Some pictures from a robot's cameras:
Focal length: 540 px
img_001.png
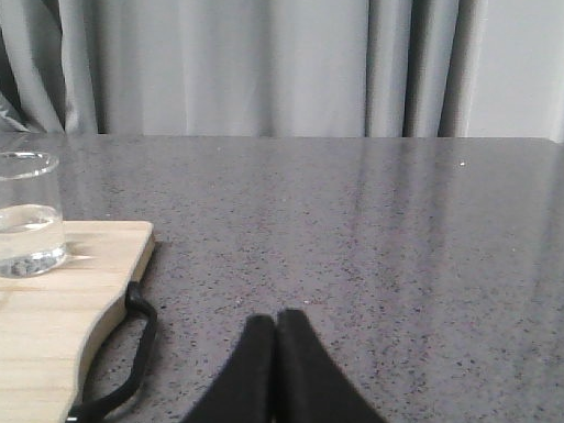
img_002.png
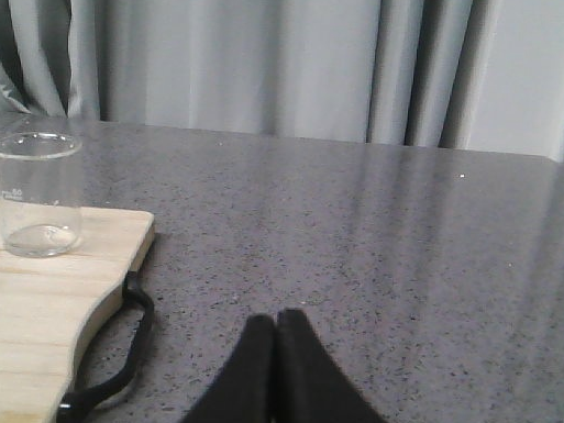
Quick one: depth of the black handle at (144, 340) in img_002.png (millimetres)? The camera is 262 mm from the black handle at (144, 340) in img_002.png.
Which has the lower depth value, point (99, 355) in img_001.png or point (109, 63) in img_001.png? I'd say point (99, 355) in img_001.png.
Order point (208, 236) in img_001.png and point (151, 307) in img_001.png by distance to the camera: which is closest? Point (151, 307) in img_001.png is nearer.
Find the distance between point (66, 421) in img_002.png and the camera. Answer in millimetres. Looks like 206 mm.
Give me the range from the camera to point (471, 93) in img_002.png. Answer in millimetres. 693 mm.
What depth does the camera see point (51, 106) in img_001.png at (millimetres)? Roughly 673 mm.
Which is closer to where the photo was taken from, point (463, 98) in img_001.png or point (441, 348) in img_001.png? The nearer one is point (441, 348) in img_001.png.
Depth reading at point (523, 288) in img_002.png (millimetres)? It's about 365 mm away.
